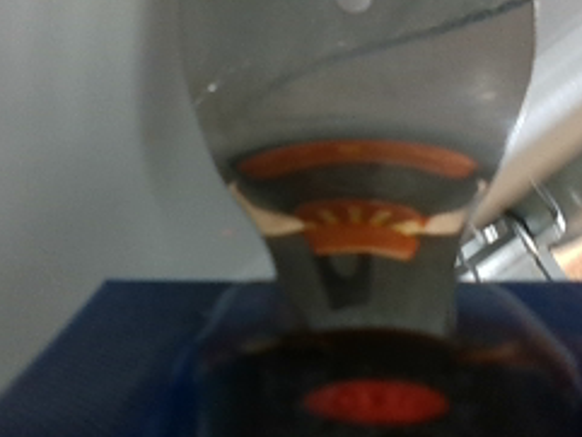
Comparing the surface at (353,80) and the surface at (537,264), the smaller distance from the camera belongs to the surface at (353,80).
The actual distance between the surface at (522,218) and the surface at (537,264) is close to 2 inches.
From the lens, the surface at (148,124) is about 5 inches away.
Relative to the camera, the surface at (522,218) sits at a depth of 10 inches.
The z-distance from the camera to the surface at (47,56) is 5 inches.
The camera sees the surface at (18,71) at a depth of 5 inches.
